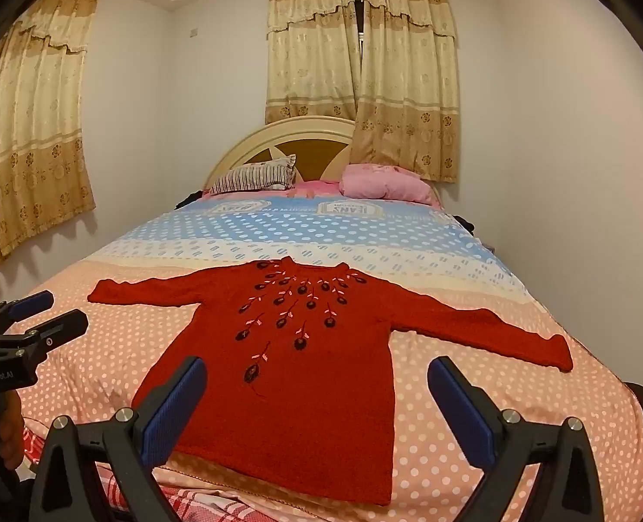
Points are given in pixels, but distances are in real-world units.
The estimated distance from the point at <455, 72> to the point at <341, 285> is two hundred eight centimetres.
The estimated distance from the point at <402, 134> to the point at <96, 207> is two hundred thirty-eight centimetres.
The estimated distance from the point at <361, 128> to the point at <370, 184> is sixty-one centimetres.
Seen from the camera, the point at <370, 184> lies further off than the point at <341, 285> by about ninety-five centimetres.
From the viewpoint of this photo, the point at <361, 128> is one hundred eighty-one centimetres away.
